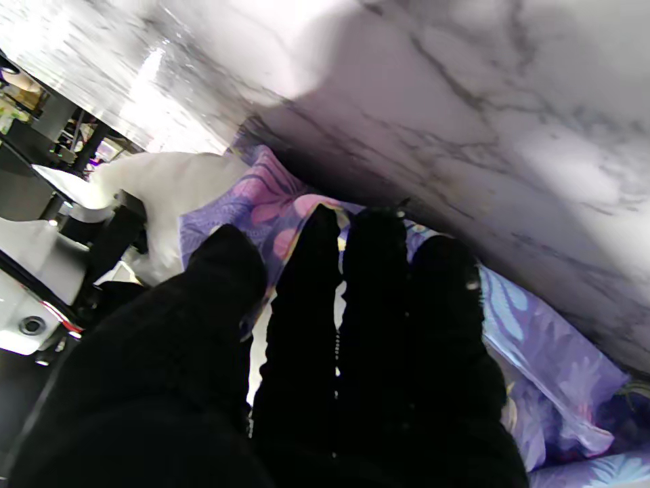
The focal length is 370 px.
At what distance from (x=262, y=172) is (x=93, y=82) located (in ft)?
1.142

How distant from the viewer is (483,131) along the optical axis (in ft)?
0.433

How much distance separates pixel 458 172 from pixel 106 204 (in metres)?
0.198

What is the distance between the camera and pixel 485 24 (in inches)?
3.71

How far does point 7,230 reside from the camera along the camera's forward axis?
0.567 feet

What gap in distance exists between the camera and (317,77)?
0.154 metres

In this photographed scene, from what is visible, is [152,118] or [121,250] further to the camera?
[152,118]

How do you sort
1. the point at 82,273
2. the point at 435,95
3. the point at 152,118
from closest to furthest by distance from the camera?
the point at 435,95 → the point at 82,273 → the point at 152,118

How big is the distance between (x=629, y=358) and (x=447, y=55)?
0.275 meters

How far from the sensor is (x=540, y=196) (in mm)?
149

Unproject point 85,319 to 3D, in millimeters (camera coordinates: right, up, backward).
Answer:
(-143, -45, -205)

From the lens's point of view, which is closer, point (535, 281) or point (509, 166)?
point (509, 166)

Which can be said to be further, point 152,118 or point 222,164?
point 152,118

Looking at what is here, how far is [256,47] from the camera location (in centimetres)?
15.8

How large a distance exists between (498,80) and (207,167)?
166 millimetres

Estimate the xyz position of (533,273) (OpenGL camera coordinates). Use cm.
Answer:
(11.8, -1.7, -22.3)

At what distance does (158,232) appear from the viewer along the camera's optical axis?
22.1 centimetres

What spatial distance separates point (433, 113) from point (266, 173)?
101 millimetres

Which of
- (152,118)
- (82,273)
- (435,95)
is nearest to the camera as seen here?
(435,95)

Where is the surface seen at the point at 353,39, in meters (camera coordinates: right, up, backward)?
(0.009, 0.066, -0.123)

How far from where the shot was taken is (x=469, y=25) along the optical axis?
97mm

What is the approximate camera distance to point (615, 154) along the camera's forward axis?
11.1 centimetres

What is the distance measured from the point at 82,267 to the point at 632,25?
241 millimetres
